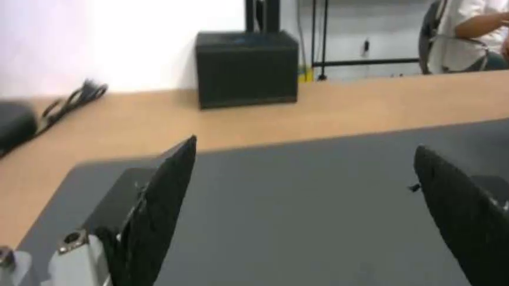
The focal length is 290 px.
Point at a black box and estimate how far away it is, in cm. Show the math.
Pixel: (246, 69)
Edge pixels: (198, 70), (297, 69)
Span in the image = √((297 − 198)² + (70 − 69)²) = 99 px
True span ≈ 19.6 cm
Distance = focal length × true span ÷ span in the image = 290 × 19.6 ÷ 99 = 57.4 cm
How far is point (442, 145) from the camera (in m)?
0.457
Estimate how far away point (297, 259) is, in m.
0.282
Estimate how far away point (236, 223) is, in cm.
32.2
